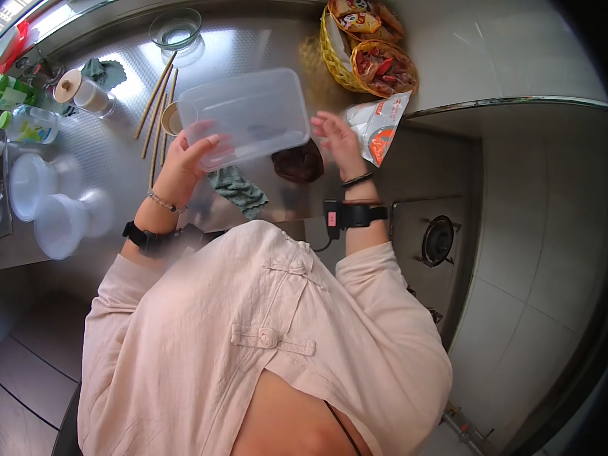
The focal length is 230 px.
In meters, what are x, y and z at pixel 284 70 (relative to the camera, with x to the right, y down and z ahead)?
(-0.020, -0.216, 0.266)

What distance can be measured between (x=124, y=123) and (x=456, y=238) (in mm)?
1070

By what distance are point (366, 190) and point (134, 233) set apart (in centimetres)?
35.2

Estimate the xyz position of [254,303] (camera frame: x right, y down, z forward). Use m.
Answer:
(-0.044, 0.067, 0.198)

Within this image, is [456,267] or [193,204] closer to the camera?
[193,204]

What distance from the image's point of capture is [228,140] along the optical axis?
0.313 meters

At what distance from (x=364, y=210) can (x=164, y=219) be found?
30.0 cm

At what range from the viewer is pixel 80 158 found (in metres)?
0.330

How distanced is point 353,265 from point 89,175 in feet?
1.970

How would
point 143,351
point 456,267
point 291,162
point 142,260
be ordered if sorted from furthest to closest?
1. point 456,267
2. point 291,162
3. point 142,260
4. point 143,351

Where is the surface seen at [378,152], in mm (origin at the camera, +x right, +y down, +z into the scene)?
(152, -152, 435)

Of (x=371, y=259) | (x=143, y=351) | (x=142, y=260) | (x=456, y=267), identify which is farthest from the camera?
(x=456, y=267)

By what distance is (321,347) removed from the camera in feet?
0.607

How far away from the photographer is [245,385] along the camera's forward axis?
14.8 cm

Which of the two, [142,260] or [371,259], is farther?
[371,259]

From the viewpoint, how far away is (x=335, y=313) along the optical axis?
0.729 ft

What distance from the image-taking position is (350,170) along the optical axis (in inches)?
14.25

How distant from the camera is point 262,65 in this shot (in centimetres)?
65.2

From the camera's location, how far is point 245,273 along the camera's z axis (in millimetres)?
238

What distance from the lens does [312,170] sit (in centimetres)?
52.0

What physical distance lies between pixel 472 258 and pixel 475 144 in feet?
1.460

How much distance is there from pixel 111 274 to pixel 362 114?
558 millimetres

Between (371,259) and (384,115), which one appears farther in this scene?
(384,115)
